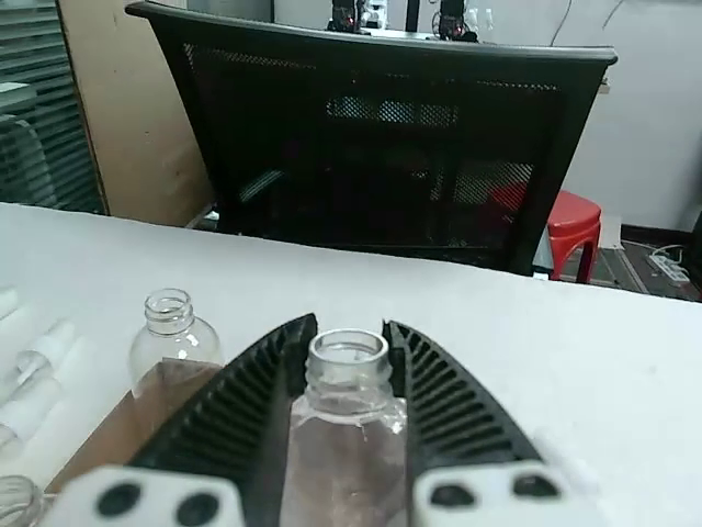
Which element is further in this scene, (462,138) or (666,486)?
(462,138)

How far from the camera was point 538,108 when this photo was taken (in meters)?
0.50

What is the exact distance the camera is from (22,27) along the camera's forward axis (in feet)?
3.02

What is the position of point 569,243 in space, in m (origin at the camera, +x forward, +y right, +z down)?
(1.294, 0.583, -0.036)

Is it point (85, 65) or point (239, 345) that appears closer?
point (239, 345)

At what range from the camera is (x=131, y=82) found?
1007 millimetres

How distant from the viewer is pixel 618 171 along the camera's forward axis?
1862 millimetres

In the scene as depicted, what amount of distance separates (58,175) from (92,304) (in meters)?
0.83

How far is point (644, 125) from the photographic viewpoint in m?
1.78

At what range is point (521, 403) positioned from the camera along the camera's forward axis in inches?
13.68

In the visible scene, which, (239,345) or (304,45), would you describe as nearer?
(239,345)

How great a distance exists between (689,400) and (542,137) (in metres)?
0.28

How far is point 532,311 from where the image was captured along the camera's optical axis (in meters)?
0.43

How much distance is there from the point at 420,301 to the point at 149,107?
0.89 metres

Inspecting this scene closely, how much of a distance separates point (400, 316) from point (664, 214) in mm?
1899

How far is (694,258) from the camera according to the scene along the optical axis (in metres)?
1.72

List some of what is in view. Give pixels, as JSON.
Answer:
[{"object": "clear round-shouldered plastic bottle", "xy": [349, 363]}]

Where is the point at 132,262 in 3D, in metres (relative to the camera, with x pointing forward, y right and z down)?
(0.429, -0.182, 0.005)
